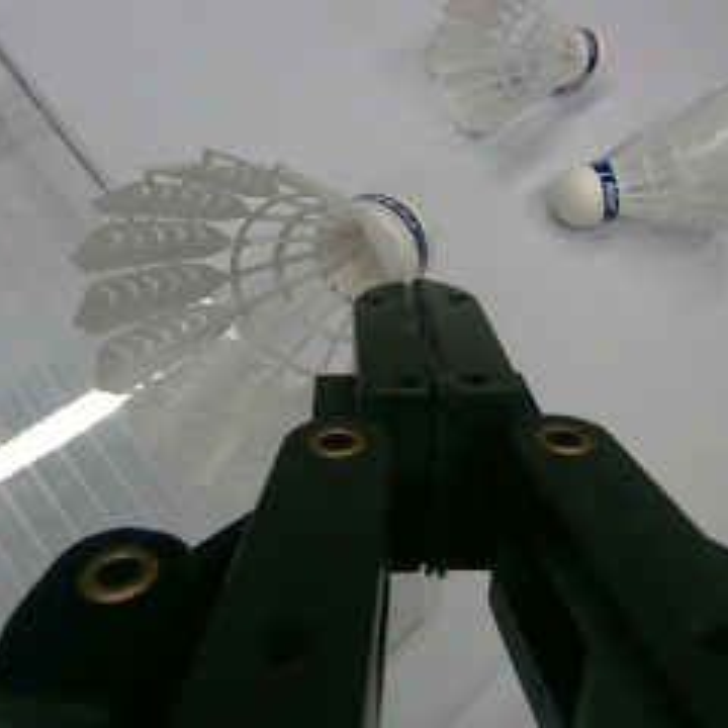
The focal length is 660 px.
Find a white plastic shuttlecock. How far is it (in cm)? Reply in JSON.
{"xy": [693, 174], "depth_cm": 26.1}
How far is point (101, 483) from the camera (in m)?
0.218
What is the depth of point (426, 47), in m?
0.320
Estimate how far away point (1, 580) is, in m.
0.201
